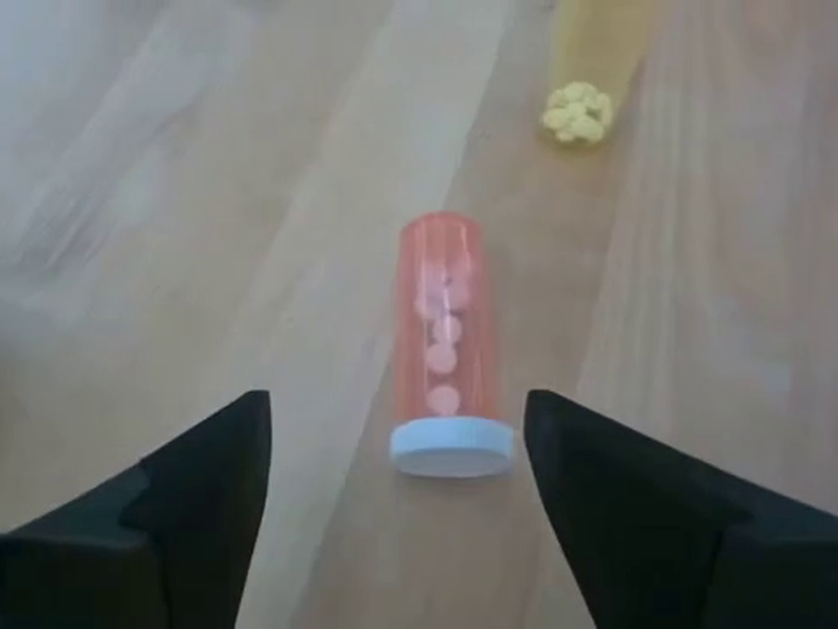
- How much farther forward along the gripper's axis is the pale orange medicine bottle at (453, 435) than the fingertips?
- 0.8 cm
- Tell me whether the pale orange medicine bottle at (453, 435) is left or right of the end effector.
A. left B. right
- B.
